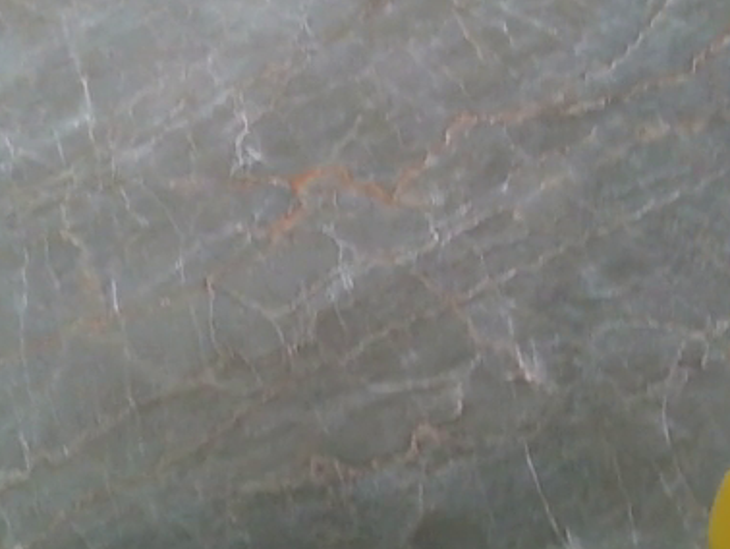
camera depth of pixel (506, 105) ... 22.3 cm
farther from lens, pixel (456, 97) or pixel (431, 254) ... Pixel (456, 97)
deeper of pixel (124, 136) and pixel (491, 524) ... Pixel (124, 136)
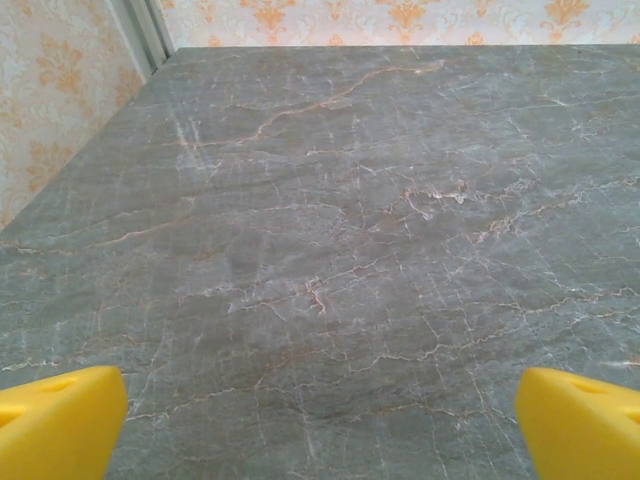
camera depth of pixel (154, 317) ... 20.7 cm
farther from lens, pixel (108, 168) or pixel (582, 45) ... Pixel (582, 45)
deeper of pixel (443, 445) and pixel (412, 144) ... Pixel (412, 144)
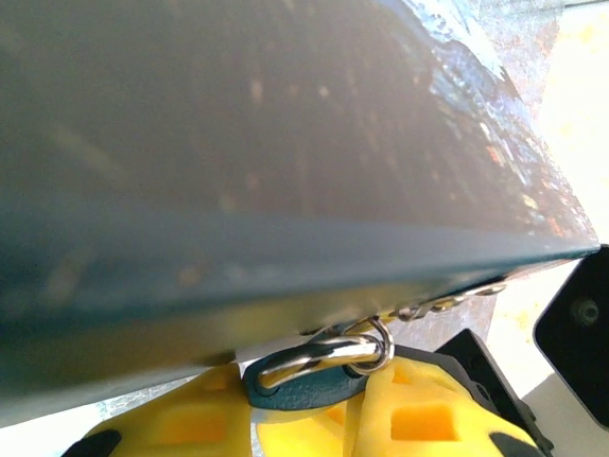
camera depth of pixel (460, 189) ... 7.2 cm
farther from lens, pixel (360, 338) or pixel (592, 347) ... Pixel (592, 347)
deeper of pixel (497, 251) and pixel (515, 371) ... Pixel (515, 371)
